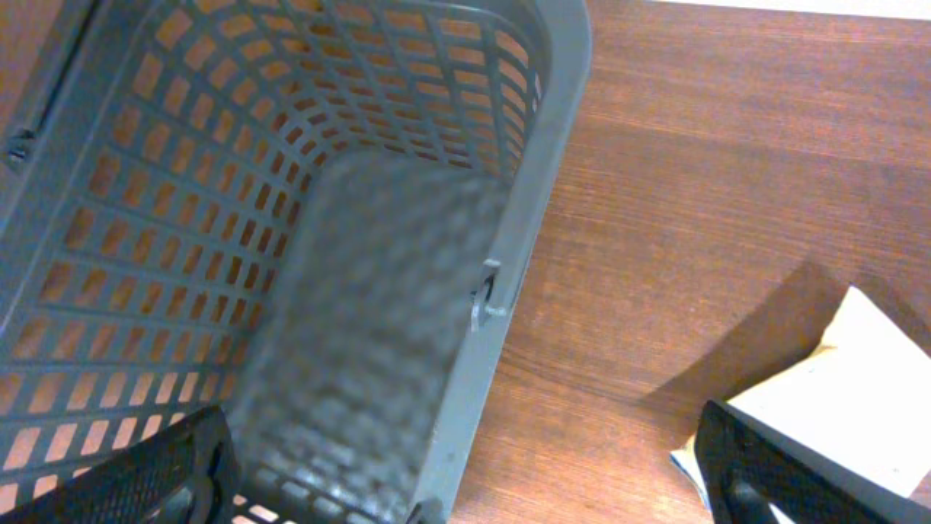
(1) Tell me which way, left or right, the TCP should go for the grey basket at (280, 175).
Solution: left
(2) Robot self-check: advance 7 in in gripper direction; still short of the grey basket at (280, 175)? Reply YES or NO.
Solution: YES
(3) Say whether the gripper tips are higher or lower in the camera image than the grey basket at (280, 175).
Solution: lower
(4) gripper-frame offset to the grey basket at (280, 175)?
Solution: left 7.1 in, then down 2.0 in, then forward 14.7 in
